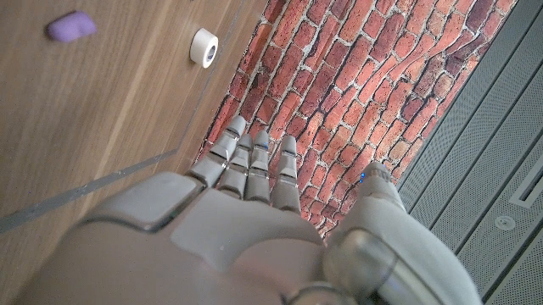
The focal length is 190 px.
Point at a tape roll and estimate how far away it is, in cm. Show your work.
Position in the image: (204, 45)
Edges: (193, 41), (215, 54)
Size in pixels = sqrt((215 - 193)**2 + (54 - 41)**2) = 26 px
Physical size ~ 4.4 cm
Distance from the camera = focal length * physical size / size in pixels = 190 * 4.4 / 26 = 32.2 cm
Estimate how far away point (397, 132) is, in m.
0.819
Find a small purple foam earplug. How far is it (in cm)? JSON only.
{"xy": [74, 25], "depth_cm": 13.0}
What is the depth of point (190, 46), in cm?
31.0
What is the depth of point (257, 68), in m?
0.721
